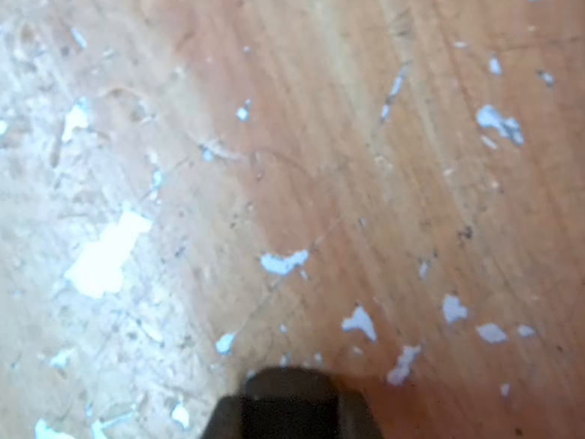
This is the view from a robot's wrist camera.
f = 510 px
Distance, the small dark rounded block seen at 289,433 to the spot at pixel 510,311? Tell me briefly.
Approximately 0.046 m.

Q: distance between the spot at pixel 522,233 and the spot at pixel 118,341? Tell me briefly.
Approximately 0.079 m.

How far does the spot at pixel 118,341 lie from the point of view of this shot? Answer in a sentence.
The camera is 0.104 m from the spot at pixel 118,341.

